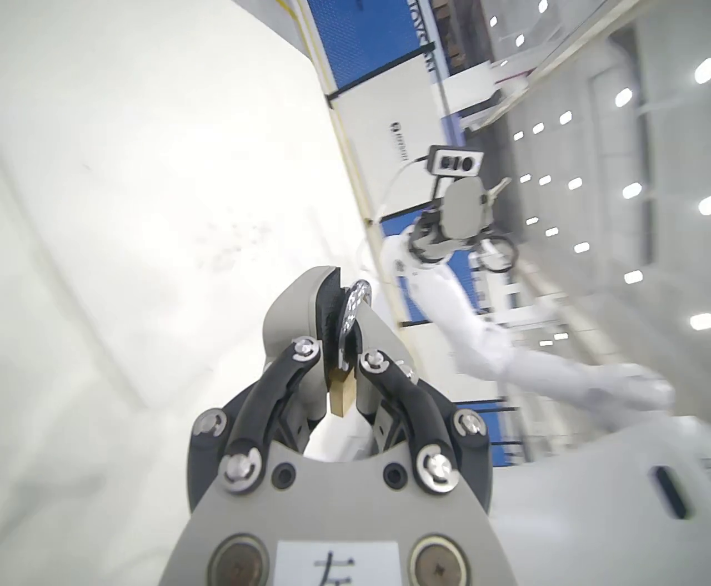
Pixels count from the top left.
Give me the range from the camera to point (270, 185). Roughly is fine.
~1 ft.

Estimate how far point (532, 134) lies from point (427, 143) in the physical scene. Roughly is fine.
~15 ft.

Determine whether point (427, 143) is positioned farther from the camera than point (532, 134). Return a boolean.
False

